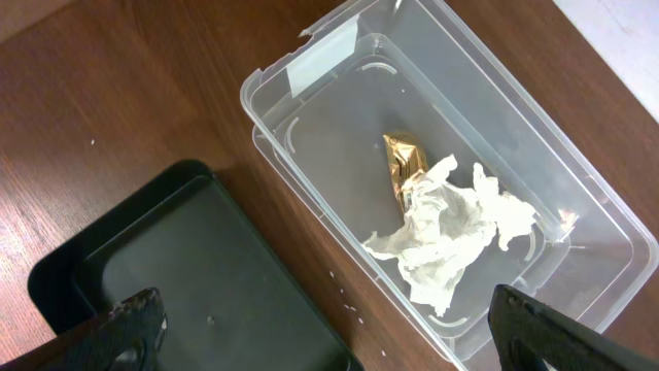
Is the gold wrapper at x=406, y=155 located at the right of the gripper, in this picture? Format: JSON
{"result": true}
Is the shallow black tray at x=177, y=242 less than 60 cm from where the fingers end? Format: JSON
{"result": true}
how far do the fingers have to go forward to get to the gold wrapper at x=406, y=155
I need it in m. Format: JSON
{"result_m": 0.240}
